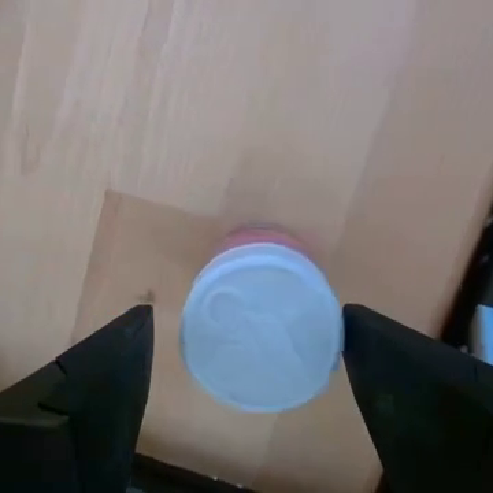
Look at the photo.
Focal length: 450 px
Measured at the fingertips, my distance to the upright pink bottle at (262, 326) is 0.014 m.
